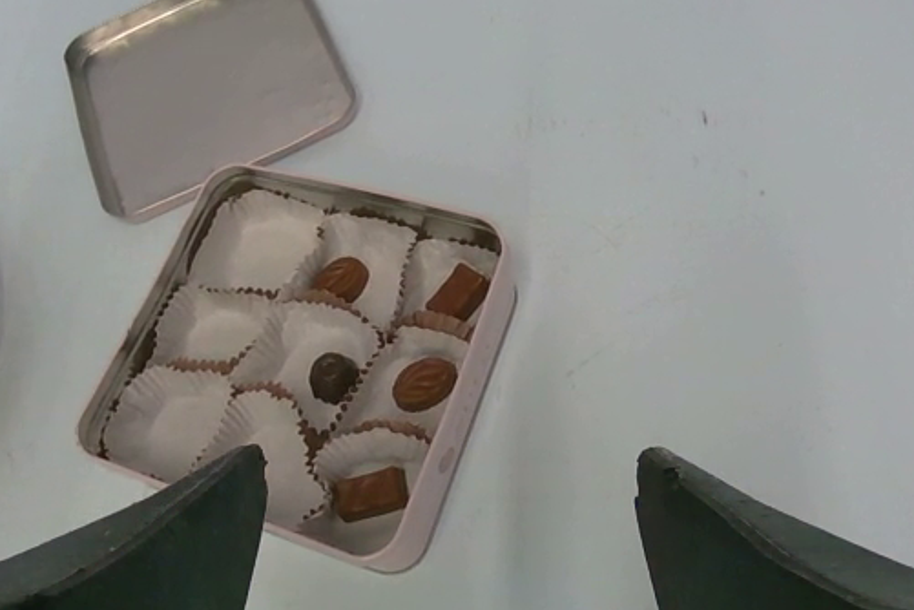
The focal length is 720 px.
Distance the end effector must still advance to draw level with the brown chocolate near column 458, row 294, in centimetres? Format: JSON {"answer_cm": 19.7}
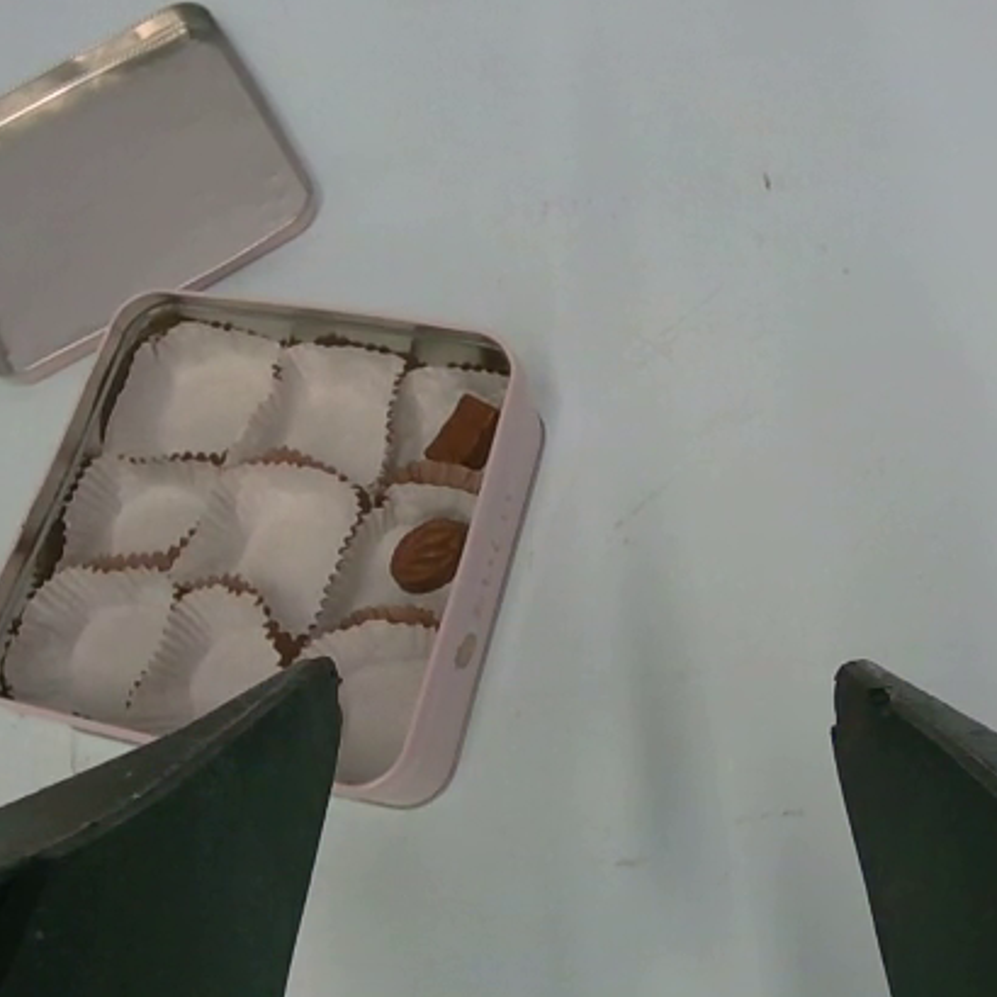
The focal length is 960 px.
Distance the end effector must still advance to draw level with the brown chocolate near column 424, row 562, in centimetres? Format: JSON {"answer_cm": 15.7}
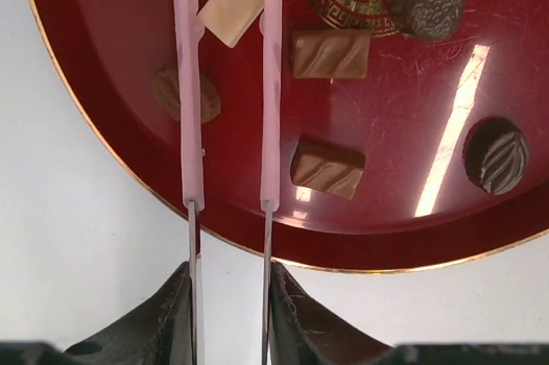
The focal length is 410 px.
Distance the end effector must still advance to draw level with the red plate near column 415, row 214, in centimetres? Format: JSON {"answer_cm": 6.2}
